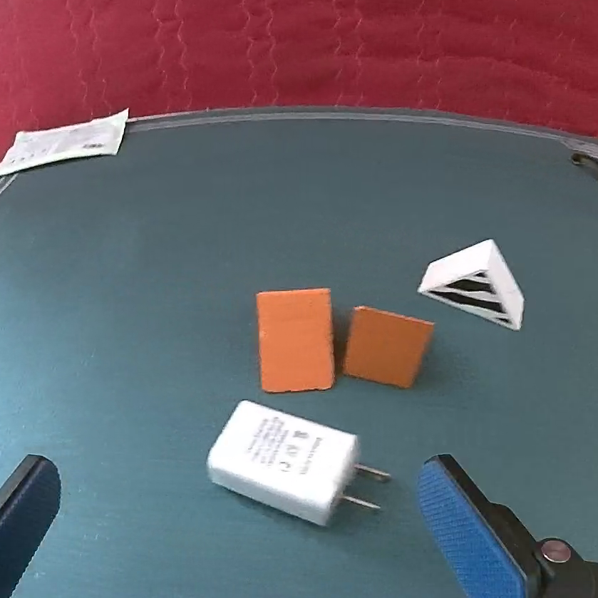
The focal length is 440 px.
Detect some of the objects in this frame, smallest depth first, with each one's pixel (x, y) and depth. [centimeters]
white power adapter: [300, 467], 13.1 cm
orange block: [383, 346], 16.3 cm
orange block: [295, 327], 17.5 cm
white triangular block: [477, 279], 18.8 cm

